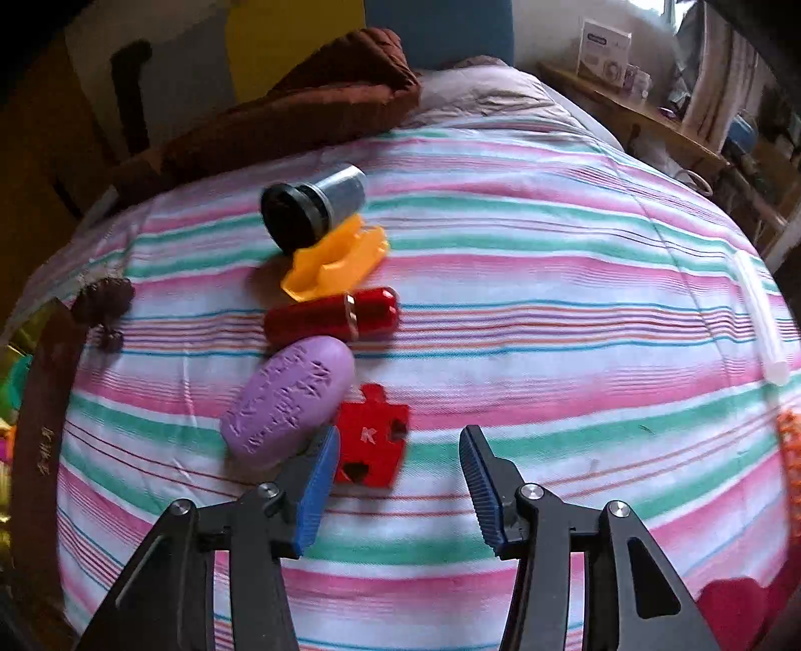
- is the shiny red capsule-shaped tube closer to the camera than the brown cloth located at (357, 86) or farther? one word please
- closer
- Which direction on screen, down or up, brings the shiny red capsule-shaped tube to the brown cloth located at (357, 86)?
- up
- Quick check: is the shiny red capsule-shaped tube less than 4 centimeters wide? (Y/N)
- Y
